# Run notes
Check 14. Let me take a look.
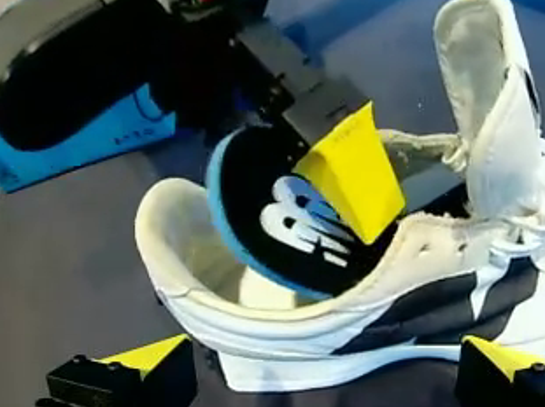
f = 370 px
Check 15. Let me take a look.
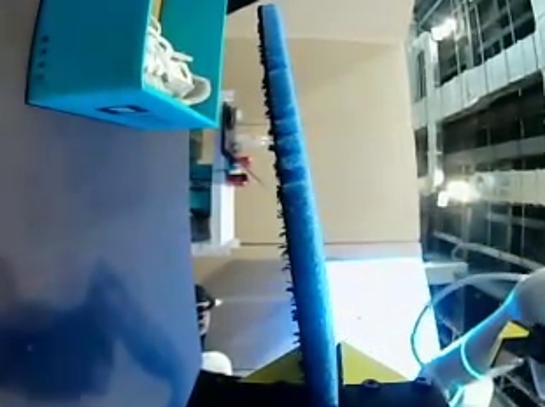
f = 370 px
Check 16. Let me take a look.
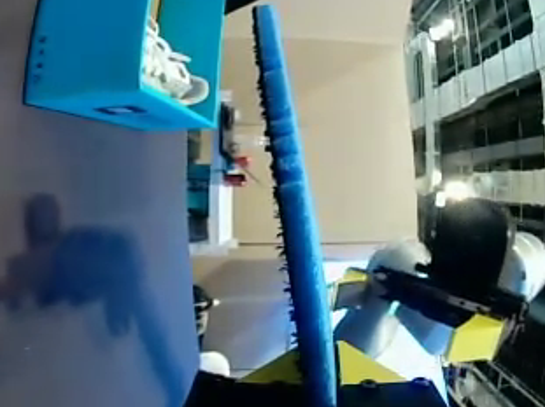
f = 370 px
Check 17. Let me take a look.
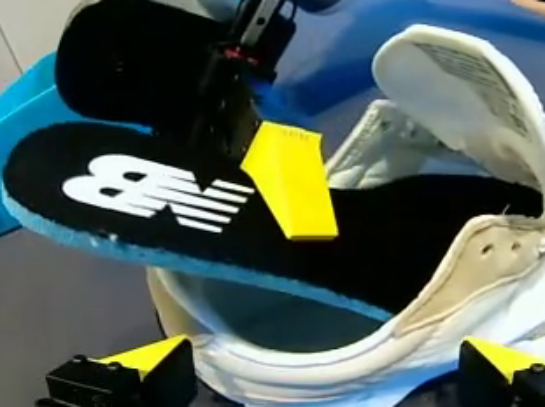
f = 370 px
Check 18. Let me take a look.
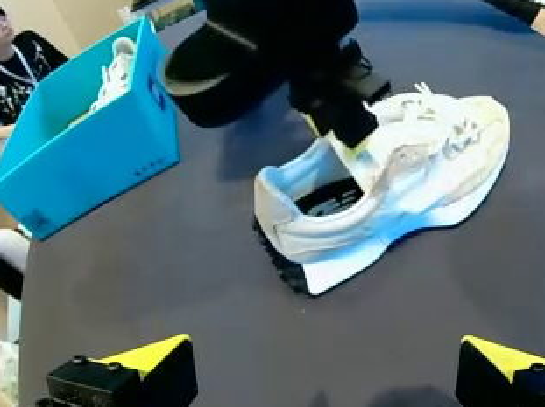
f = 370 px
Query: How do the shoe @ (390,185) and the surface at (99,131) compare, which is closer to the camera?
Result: The shoe @ (390,185).
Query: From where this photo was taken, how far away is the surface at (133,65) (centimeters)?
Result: 48.8 cm.
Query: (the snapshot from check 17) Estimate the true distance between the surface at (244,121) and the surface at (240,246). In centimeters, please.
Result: 5.4 cm.
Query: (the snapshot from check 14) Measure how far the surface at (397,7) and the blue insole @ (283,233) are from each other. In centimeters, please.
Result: 44.0 cm.
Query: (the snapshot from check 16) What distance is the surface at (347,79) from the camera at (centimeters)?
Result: 248.3 cm.
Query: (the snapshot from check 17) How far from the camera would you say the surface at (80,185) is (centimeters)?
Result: 8.6 cm.
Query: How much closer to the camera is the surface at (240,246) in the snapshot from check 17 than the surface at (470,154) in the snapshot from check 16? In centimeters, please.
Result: 573.5 cm.
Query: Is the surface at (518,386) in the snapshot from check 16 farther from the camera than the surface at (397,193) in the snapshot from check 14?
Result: Yes.
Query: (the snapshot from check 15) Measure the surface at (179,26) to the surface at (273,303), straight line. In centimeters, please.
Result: 179.9 cm.
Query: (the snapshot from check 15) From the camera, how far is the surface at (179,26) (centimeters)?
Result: 64.9 cm.
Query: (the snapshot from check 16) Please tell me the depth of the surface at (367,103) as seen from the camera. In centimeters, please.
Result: 245.6 cm.
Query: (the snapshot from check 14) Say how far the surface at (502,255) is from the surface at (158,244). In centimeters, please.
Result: 14.2 cm.
